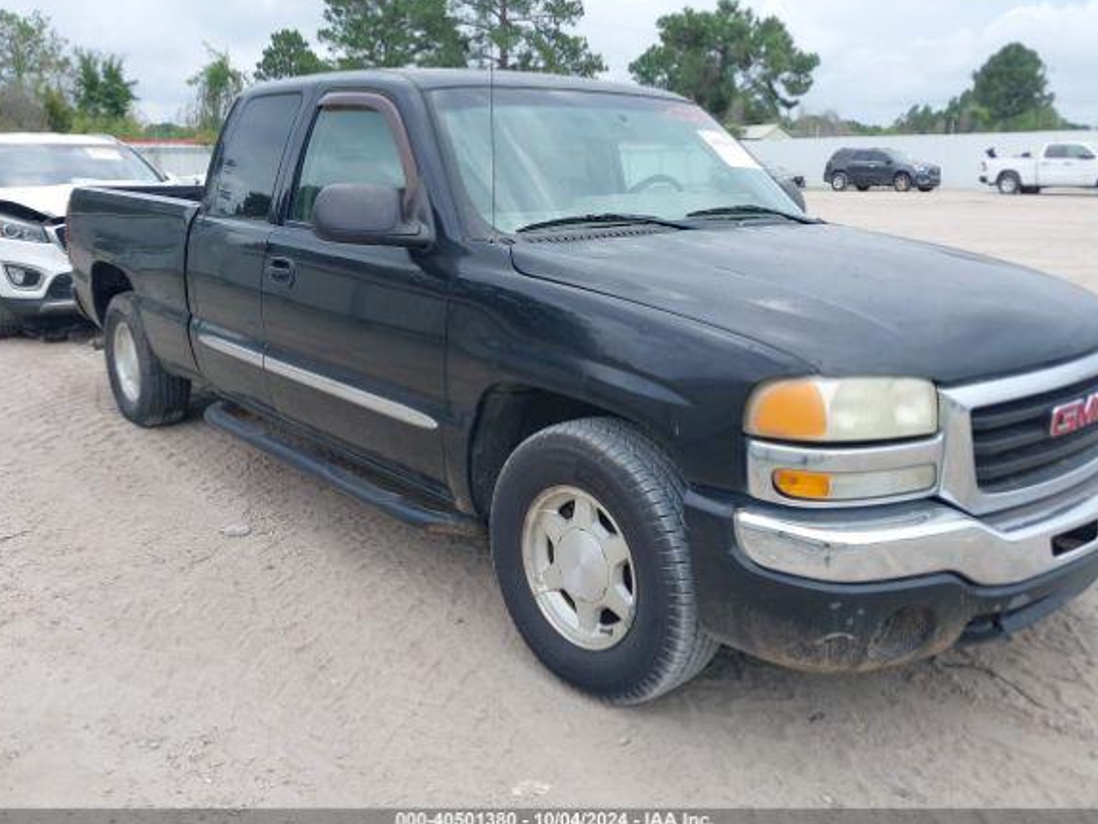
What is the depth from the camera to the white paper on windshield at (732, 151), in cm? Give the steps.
Opposite edges: (702, 129), (751, 169)
Actual size parallel to the image plane ≈ 26.6 cm
Size in pixels = √((751 - 702)² + (169 - 129)²) = 63 px
Focal length ≈ 1030 px
Depth = focal length × actual size / size in pixels = 1030 × 26.6 / 63 = 434.9 cm
